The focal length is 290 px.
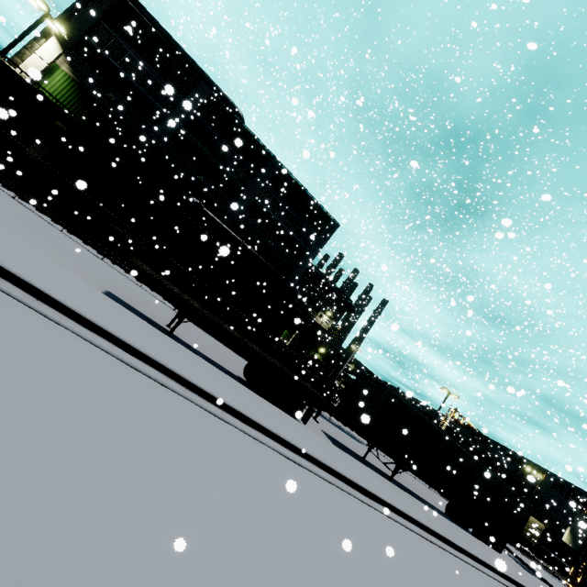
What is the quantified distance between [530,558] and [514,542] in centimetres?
2332

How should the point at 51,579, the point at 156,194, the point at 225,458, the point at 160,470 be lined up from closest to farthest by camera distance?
the point at 51,579, the point at 160,470, the point at 225,458, the point at 156,194

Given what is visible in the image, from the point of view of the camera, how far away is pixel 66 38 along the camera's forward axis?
803 inches

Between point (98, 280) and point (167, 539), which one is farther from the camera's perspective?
point (98, 280)

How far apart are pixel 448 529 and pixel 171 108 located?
31.7m

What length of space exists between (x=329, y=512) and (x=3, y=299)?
7362 millimetres

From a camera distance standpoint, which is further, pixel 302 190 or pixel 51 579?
pixel 302 190

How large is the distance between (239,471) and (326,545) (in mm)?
1874

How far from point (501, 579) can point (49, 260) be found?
1971cm

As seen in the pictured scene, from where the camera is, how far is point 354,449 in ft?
59.4

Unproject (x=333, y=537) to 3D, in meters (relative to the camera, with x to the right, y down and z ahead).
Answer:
(0.73, 4.44, 5.36)

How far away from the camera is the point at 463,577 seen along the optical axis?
8.75 metres

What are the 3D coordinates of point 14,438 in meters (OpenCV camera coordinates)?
(-2.61, 1.36, 2.75)

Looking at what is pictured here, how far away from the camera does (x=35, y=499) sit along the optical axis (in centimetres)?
239

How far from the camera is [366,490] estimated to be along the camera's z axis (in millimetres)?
9062

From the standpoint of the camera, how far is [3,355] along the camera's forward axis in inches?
144

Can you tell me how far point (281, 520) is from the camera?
4621 millimetres

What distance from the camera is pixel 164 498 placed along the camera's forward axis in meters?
3.36

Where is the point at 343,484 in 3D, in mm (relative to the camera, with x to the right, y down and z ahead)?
(1452, 5554, 8523)

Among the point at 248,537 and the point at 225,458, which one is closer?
the point at 248,537

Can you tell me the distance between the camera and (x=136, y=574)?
2.38m

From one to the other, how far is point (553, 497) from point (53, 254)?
95.5 m

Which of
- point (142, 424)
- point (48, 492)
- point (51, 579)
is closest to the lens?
point (51, 579)
